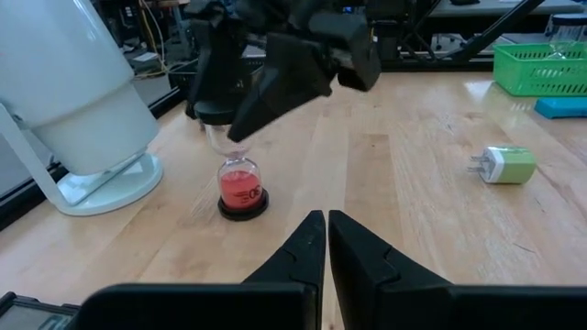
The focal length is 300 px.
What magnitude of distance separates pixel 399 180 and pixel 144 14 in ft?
13.138

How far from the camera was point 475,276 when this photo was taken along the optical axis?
7.61 inches

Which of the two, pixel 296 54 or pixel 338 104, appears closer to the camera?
pixel 296 54

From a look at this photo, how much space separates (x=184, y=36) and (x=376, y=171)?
3.815m

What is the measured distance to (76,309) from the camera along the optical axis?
0.177 meters

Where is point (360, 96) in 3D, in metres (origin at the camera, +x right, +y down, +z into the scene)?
(0.106, -0.117, 0.485)

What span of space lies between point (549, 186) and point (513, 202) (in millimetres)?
47

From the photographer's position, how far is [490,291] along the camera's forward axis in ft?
0.114

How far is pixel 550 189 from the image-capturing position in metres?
0.263

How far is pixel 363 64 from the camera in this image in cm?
17.7

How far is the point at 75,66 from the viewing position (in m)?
0.219

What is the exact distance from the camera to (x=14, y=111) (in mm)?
214

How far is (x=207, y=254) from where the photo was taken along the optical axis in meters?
0.224

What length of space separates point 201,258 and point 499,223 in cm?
23.2

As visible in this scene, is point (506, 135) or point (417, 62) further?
point (417, 62)

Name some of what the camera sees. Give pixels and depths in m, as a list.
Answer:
- hourglass (242, 180): 0.247 m

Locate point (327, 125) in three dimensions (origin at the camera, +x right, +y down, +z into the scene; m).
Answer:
(0.043, -0.058, 0.402)

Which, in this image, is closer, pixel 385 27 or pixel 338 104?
pixel 338 104
